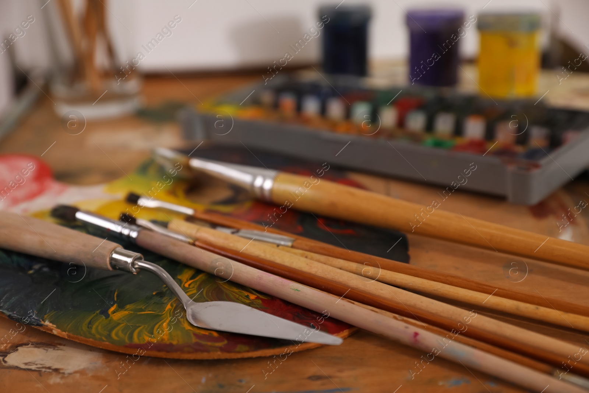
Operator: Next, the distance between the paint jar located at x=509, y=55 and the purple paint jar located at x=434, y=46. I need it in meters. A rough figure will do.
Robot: 0.05 meters
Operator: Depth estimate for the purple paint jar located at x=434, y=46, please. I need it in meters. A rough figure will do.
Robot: 0.50 meters
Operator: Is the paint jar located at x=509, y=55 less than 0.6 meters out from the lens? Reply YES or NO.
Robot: YES
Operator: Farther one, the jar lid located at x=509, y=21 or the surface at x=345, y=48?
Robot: the surface at x=345, y=48
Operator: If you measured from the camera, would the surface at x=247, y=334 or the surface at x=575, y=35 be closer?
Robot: the surface at x=247, y=334
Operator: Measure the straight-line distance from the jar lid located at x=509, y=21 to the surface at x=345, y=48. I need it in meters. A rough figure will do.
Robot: 0.12 meters
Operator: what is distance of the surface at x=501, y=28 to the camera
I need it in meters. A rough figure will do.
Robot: 0.47 meters
